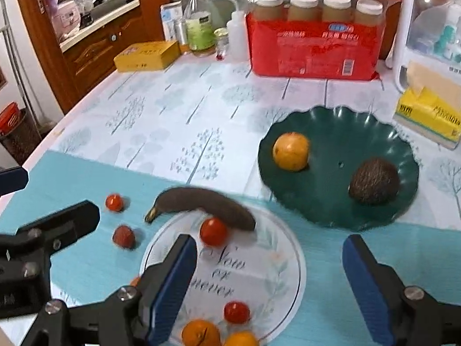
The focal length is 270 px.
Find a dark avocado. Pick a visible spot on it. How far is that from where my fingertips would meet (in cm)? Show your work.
Where the fingertips would meet: pixel (271, 241), depth ≈ 12.9 cm
Dark avocado: pixel (373, 182), depth ≈ 31.6 cm
Forward = object depth − fingertip depth = 31.6 − 12.9 = 18.7 cm
Right of the fingertips ≈ 12.7 cm
Down from the fingertips ≈ -1.8 cm
Distance = √(forward² + right² + down²) = √(18.7² + 12.7² + (-1.8)²) = 22.7 cm
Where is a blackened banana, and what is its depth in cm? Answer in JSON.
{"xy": [202, 206], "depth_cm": 33.6}
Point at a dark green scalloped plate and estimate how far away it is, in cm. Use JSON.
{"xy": [326, 213], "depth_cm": 33.8}
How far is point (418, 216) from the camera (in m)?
0.335
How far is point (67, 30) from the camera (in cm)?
105.8
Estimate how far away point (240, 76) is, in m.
0.605
